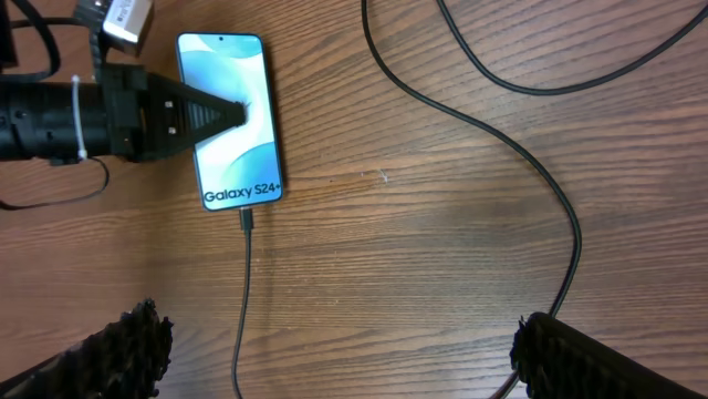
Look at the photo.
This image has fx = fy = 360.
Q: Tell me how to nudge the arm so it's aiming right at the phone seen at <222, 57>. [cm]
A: Left by 11.8 centimetres; up by 5.3 centimetres
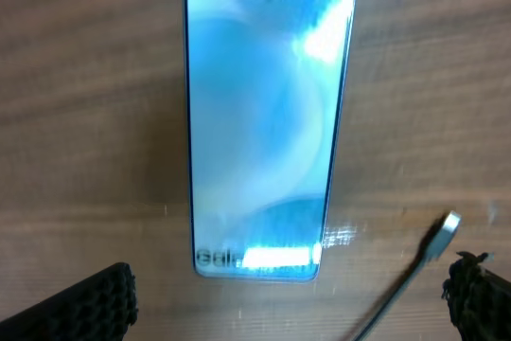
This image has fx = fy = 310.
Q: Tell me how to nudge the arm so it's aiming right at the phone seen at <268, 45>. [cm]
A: Left by 0.6 centimetres; up by 6.2 centimetres
